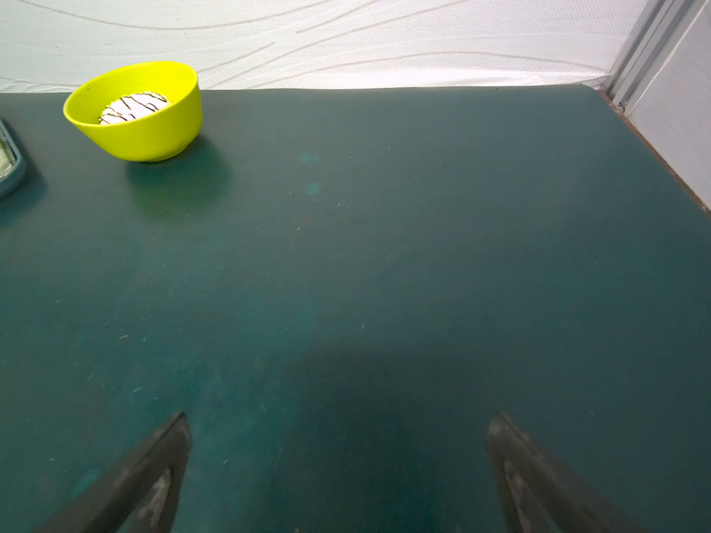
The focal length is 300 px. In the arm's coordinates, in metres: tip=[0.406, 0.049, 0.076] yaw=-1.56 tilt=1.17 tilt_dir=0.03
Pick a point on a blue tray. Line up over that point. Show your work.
Blue tray: pixel (0, 187)
Going straight down, the gripper lands at: (339, 465)
Error right in the picture ≈ -0.307 m
Error up in the picture ≈ 0.196 m
Picture right, in the arm's axes = (cos(yaw), sin(yaw)) = (cos(-1.56), sin(-1.56)) = (0.011, -1.000)
Picture up, in the arm's axes = (-sin(yaw), cos(yaw)) = (1.000, 0.011)
Move = error right × picture right + error up × picture up = -0.307 × (0.011, -1.000) + 0.196 × (1.000, 0.011) = (0.193, 0.309) m
Target = tip + move = (0.406, 0.049) + (0.193, 0.309) = (0.599, 0.358) m
Distance to move = √(0.193² + 0.309²) = 0.364 m
Lined up before the move (within 0.02 m)? 0.364 ≥ 0.02, so no
